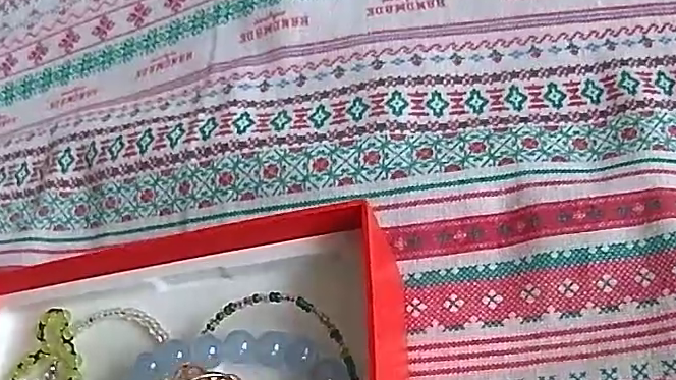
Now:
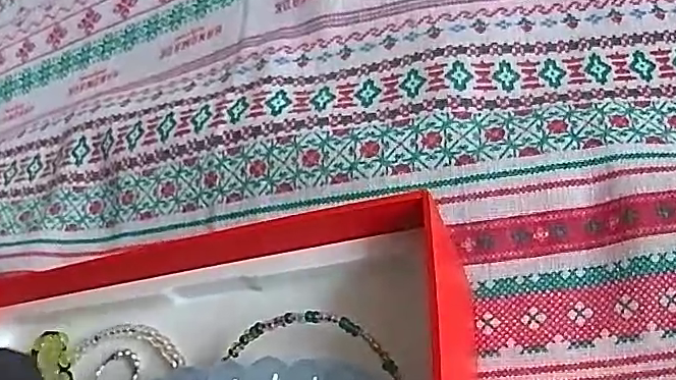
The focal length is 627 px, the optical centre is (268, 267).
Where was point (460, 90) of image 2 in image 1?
[397, 115]
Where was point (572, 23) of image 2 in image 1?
[497, 58]
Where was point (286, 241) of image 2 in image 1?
[249, 240]
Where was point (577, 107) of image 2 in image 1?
[495, 131]
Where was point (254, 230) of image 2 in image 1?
[221, 231]
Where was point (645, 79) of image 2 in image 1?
[556, 107]
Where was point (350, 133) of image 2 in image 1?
[304, 151]
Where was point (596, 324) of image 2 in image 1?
[505, 308]
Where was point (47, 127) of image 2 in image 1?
[33, 138]
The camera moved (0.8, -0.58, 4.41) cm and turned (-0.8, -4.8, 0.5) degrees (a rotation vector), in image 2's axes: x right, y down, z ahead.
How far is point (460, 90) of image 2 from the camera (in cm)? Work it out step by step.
Match in image 1: (397, 115)
Lens distortion: too large to triangulate
Depth: about 21.7 cm
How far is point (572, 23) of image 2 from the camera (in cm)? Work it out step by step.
Match in image 1: (497, 58)
Lens distortion: too large to triangulate
Depth: about 21.7 cm
